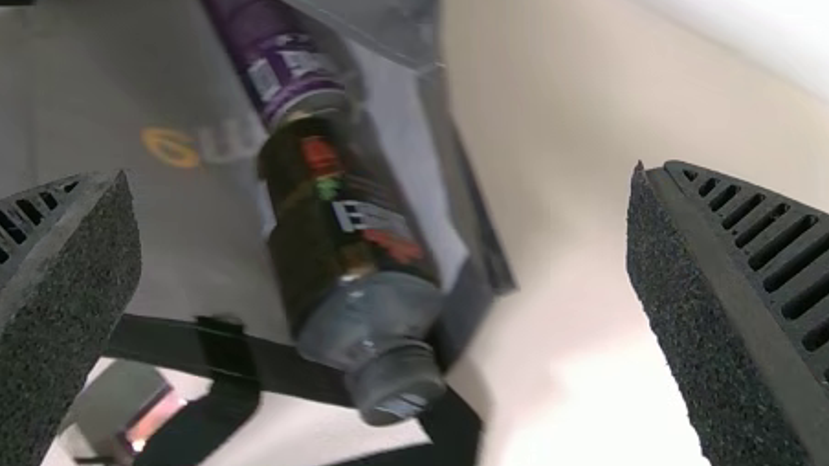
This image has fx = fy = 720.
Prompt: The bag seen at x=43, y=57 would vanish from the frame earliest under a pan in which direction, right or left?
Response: right

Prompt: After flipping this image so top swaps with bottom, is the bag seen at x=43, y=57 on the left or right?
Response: left

